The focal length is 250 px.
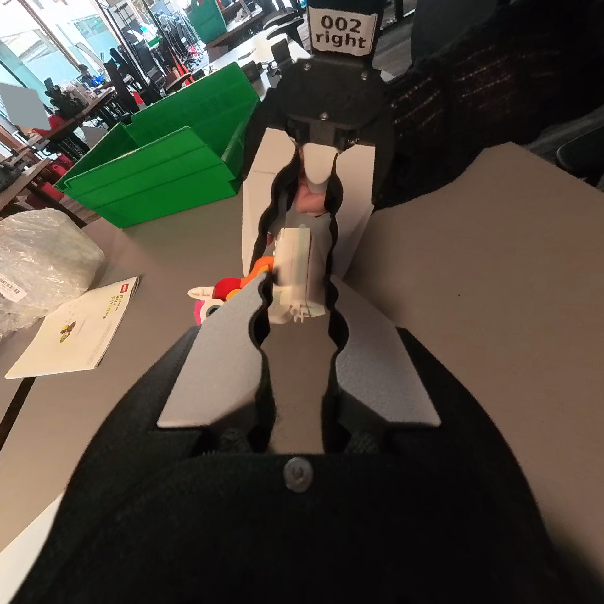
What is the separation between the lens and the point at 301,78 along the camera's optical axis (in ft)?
0.566

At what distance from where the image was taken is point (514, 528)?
0.047 meters

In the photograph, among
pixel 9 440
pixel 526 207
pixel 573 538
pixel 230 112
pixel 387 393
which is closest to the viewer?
pixel 387 393

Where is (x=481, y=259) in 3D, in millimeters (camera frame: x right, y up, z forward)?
(132, 31, 186)

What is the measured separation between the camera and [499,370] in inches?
5.74

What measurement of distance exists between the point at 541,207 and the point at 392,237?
106mm

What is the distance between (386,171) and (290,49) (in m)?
1.589

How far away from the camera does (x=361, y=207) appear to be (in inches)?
6.25

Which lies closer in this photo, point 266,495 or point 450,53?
point 266,495

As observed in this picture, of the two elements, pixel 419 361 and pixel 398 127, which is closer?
pixel 419 361

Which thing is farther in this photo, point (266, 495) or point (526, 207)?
point (526, 207)

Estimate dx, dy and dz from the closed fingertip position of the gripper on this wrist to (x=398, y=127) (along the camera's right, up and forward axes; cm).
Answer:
(9.2, 15.1, 8.9)

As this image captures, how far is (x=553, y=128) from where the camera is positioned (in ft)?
4.018

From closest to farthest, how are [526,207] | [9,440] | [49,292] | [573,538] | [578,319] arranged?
[573,538]
[578,319]
[526,207]
[9,440]
[49,292]

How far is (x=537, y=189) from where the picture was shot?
19.9 cm

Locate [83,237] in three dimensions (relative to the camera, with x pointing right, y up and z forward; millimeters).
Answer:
(-332, 98, 386)

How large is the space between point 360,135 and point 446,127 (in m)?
0.131

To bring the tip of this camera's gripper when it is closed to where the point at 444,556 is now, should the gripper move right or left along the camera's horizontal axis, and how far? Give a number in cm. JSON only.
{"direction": "right", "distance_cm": 2.3}

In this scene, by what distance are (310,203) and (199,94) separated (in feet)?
1.275

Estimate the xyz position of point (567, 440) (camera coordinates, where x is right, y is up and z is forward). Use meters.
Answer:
(0.127, -0.066, 0.121)

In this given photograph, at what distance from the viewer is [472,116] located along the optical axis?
0.779 ft

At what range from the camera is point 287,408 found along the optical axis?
0.178m

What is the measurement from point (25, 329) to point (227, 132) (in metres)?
0.473

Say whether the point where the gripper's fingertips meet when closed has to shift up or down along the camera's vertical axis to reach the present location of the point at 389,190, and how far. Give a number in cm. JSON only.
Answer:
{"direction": "up", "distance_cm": 9.7}

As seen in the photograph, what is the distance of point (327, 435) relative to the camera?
0.160 metres

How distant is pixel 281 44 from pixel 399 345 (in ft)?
5.096

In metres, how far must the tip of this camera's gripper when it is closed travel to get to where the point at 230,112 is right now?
0.461
